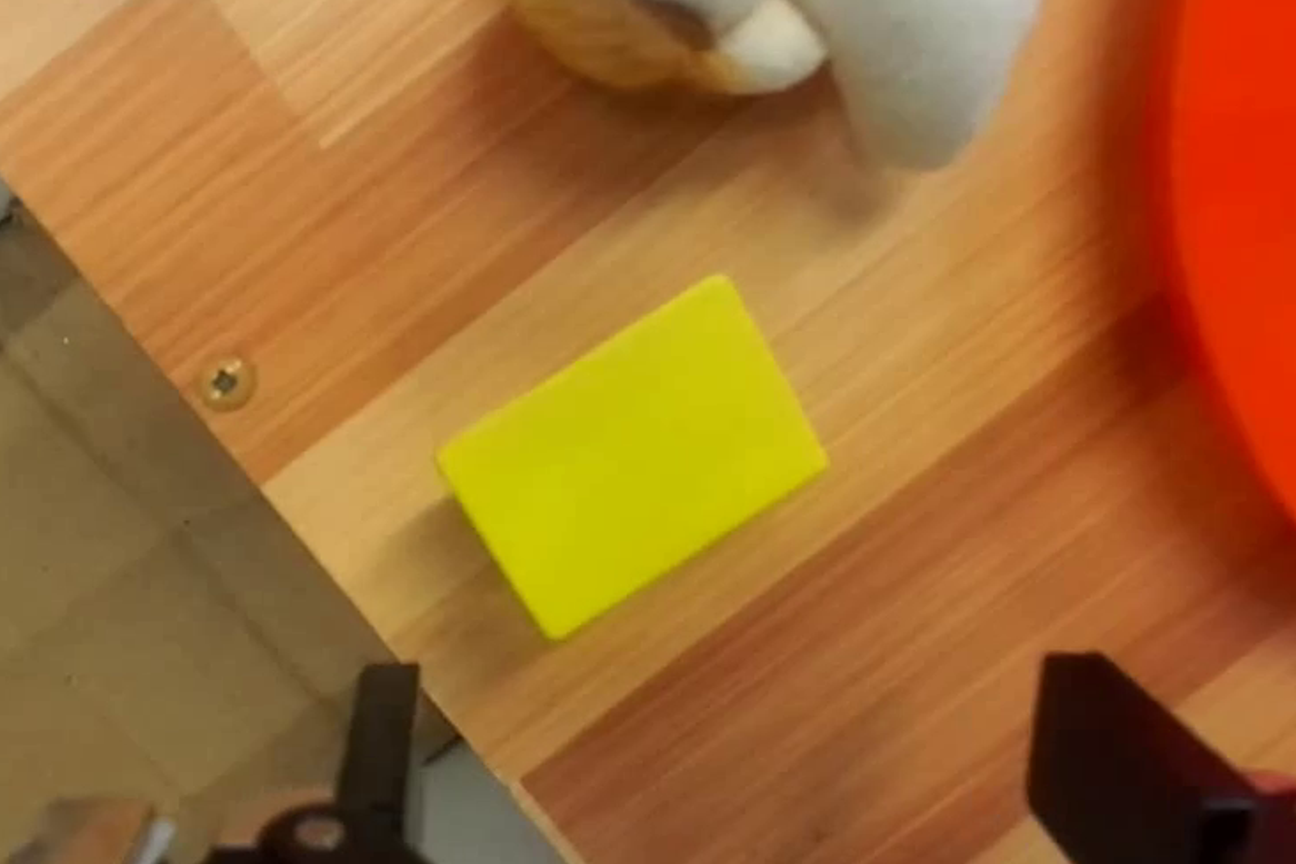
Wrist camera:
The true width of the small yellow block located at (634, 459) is 1.0 inches.
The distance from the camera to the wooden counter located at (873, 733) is 7.7 inches.
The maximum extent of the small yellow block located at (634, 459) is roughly 1.5 inches.
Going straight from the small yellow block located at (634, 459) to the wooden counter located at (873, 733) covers 2.9 inches.
